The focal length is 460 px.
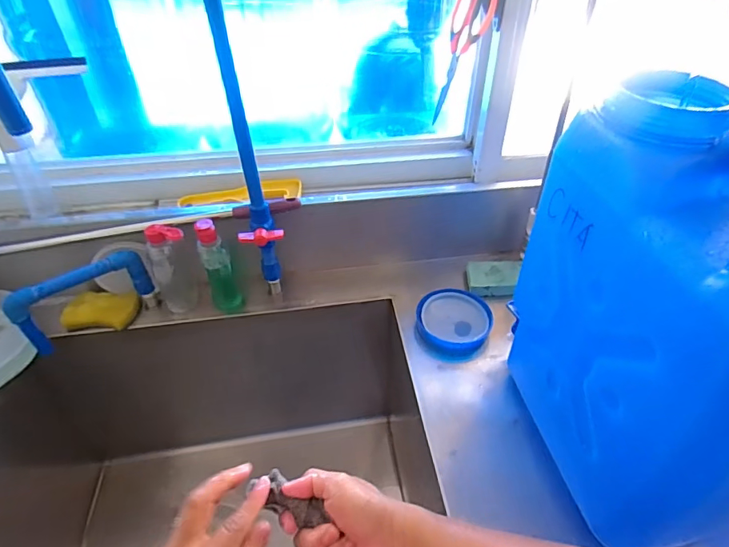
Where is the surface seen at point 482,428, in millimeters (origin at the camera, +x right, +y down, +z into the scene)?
(166, 214, 623)

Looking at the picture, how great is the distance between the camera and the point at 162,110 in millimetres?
1287

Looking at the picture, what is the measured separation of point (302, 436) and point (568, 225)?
78.4 centimetres

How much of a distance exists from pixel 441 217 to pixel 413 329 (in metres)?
0.260

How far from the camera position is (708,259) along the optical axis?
32.3 centimetres

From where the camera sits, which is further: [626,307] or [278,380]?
[278,380]

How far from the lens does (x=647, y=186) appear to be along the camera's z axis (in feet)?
1.220

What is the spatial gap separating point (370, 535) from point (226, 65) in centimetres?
53.6

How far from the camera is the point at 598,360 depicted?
422 mm

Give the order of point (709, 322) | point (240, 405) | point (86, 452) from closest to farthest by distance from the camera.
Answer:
point (709, 322) → point (86, 452) → point (240, 405)

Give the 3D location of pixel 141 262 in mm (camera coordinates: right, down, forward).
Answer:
(-341, -16, 742)

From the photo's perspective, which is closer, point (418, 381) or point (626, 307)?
point (626, 307)

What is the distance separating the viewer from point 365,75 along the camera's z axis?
1.590 m

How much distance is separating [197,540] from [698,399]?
1.359 ft

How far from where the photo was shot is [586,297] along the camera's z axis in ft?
1.413

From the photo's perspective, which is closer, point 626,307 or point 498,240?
point 626,307

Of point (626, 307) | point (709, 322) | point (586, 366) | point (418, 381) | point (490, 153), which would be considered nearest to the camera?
point (709, 322)

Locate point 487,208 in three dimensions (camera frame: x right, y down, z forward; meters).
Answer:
(0.240, -0.124, 0.873)

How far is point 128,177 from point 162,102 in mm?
587

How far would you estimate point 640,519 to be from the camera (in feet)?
1.428

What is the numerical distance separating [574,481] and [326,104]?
149.9cm

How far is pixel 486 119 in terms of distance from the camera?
779mm

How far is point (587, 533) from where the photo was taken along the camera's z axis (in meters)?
0.498
